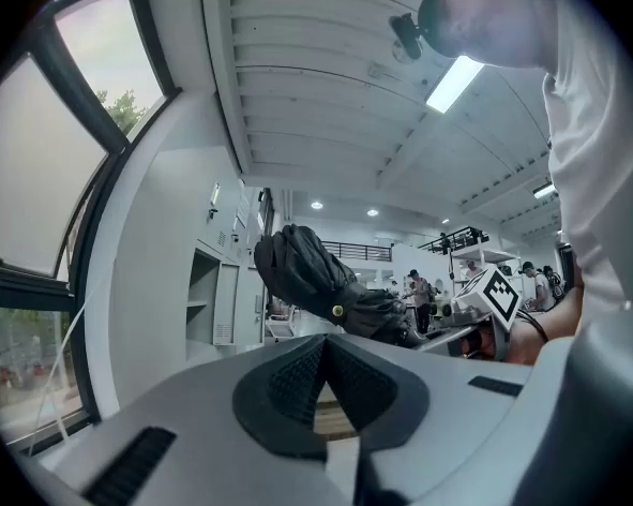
Q: Is the umbrella at [307, 272] more in the foreground than pixel [181, 335]?
A: Yes.
Q: Where along the depth axis is pixel [200, 196], counting from the camera? (in mm) Tell me briefly.
A: Maybe 561 mm.
Q: What's the camera depth reading for pixel [301, 240]? (in mm) Tell me briefly.
A: I'd say 230 mm.
Q: What is the depth value of pixel [243, 328]? (in mm) Tell me briefly.
A: The camera is 767 mm from pixel [243, 328].
Q: how far behind pixel [323, 277], depth-wise, is pixel [315, 139]? (in mm) Tell me briefly.
A: It's 1512 mm deeper.
Q: how far is it the umbrella at [307, 272] to pixel [323, 277]
(in mm) Tell me briefly.
A: roughly 23 mm
Q: Camera distance of pixel [333, 183]? (in mm) Tell me briefly.
A: Estimated at 2230 mm.
